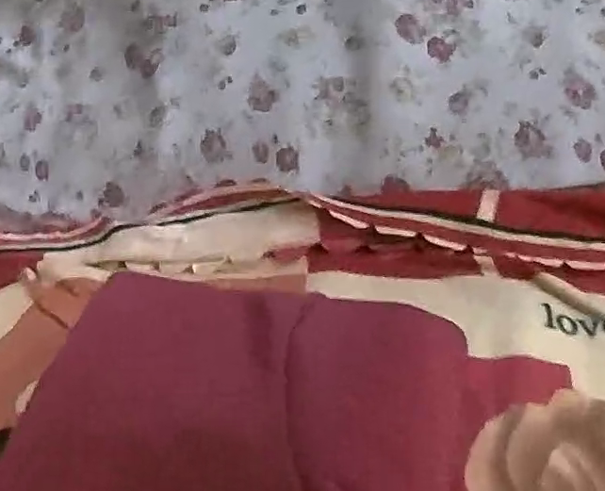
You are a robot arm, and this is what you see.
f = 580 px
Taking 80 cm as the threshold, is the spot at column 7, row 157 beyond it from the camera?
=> No
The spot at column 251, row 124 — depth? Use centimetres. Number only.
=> 48.0
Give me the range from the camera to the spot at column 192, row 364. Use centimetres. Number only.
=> 24.4
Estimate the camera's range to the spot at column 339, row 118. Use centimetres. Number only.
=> 46.1
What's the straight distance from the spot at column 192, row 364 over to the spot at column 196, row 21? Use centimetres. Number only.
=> 35.3
